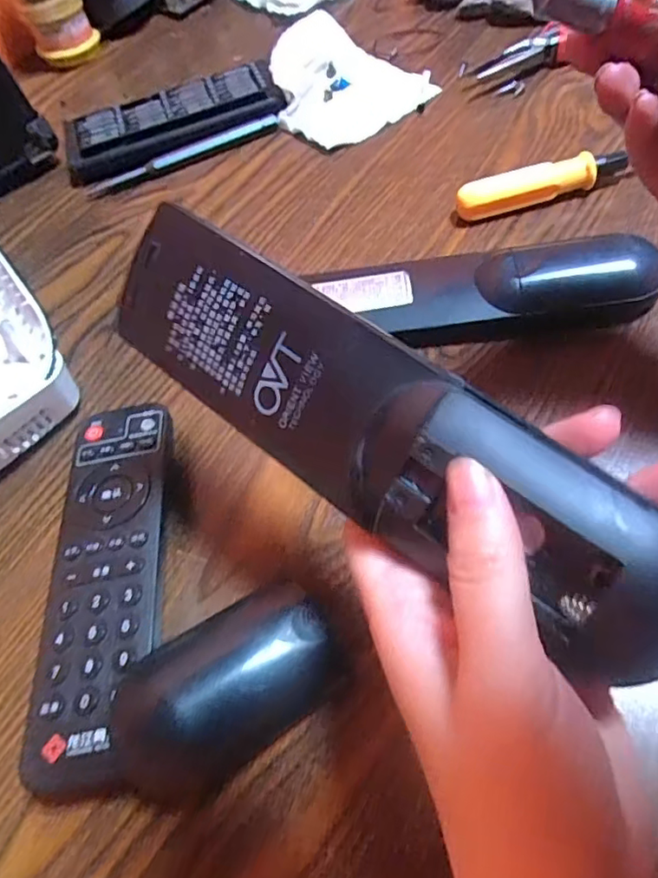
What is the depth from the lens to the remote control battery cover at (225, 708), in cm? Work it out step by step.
Edge pixels: (124, 771), (322, 611)
True span across the view ≈ 9.4 cm
Span in the image = sqrt((322 - 124)^2 + (771 - 611)^2) = 255 px
Focal length ≈ 570 px
Distance = focal length * true span / span in the image = 570 * 9.4 / 255 = 21.0 cm
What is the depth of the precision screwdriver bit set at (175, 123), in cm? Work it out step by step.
Edge pixels: (66, 158), (273, 82)
True span across the view ≈ 15.8 cm
Span in the image = sqrt((273 - 66)^2 + (158 - 82)^2) = 221 px
Distance = focal length * true span / span in the image = 570 * 15.8 / 221 = 40.8 cm
